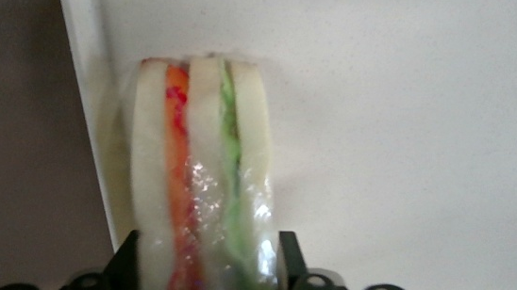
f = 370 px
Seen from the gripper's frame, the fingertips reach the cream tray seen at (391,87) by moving 3.2 inches right, 2.8 inches up and 0.6 inches forward.
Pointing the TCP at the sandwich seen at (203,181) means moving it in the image up.
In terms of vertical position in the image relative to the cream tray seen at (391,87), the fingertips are further down.
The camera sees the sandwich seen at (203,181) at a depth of 4.6 inches.
